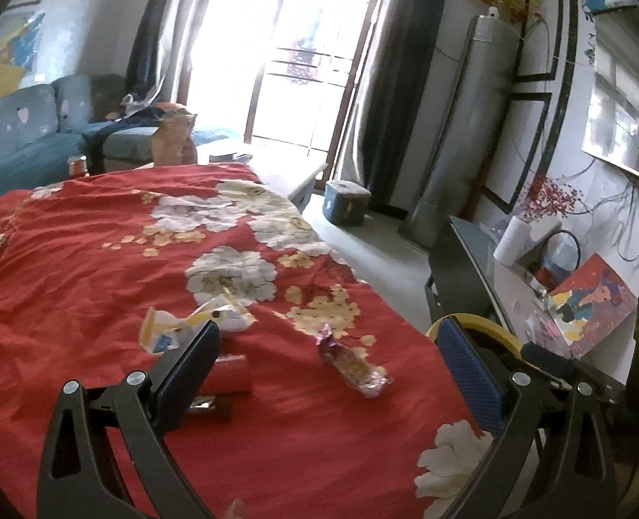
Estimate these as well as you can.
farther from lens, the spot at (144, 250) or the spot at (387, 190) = The spot at (387, 190)
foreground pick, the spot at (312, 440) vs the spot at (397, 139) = The spot at (312, 440)
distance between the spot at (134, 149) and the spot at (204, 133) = 0.49 meters
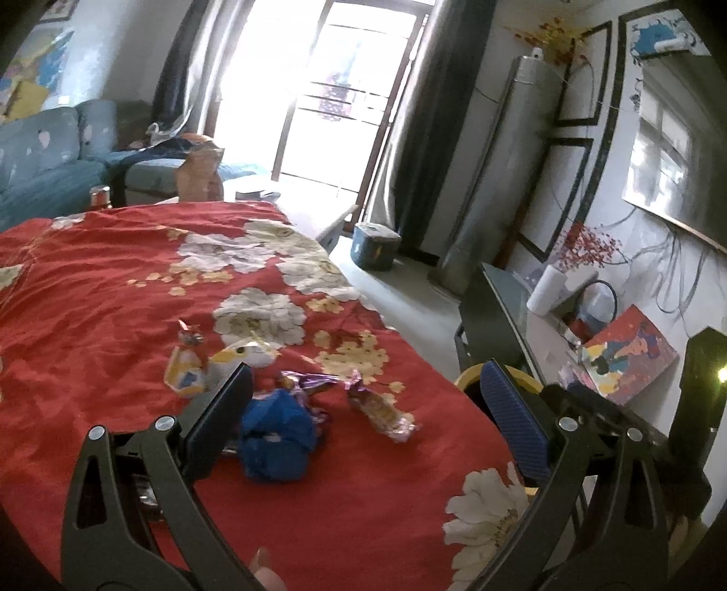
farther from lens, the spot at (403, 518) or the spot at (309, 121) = The spot at (309, 121)
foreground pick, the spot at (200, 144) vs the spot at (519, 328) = The spot at (519, 328)
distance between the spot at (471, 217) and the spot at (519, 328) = 1.07 meters
